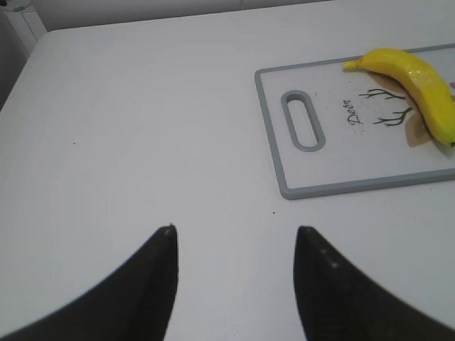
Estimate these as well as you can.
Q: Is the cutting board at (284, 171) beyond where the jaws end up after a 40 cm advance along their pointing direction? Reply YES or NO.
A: NO.
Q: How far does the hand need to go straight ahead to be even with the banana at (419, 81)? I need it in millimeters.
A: 343 mm.
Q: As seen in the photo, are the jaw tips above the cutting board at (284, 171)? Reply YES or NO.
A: NO.
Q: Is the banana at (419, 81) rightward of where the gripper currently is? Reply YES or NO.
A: YES.
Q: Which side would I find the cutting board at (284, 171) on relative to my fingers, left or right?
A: Right.
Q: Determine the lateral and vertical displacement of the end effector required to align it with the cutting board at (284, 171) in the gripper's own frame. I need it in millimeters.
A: 61 mm right / 82 mm down.
